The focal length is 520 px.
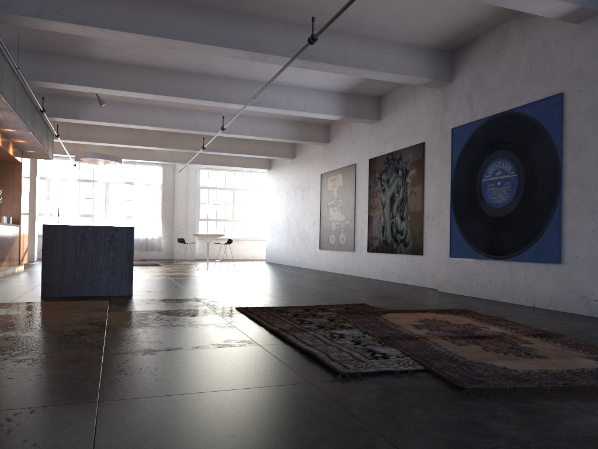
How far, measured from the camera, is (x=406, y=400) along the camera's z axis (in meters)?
2.64

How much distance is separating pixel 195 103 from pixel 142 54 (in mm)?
1495

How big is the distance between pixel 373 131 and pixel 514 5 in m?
5.93

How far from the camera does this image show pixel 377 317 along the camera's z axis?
17.5ft

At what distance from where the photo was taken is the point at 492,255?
7.50m

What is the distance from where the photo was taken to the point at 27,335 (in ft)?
13.7

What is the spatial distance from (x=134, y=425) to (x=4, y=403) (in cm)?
76

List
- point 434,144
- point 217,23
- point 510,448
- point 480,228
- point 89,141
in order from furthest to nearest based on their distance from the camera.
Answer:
point 89,141 > point 434,144 > point 480,228 > point 217,23 > point 510,448

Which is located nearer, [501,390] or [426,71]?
[501,390]

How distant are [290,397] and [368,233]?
920 cm

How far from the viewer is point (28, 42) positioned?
8453 millimetres

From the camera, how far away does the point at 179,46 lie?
717cm

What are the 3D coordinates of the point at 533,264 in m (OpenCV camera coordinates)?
(2.79, 0.38, 6.78)

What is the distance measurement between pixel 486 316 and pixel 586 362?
212 cm

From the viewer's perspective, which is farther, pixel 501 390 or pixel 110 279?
pixel 110 279

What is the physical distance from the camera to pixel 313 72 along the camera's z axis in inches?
382

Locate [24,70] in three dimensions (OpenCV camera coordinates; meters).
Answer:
(-5.06, -2.81, 8.81)

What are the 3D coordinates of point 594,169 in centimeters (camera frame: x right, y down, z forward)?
(315, -76, 594)

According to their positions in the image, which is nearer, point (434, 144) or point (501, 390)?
point (501, 390)

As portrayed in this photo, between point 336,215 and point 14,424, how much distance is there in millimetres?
11464

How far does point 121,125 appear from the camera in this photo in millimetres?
12316

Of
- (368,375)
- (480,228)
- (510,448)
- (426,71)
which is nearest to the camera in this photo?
(510,448)

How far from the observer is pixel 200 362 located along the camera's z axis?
336 centimetres
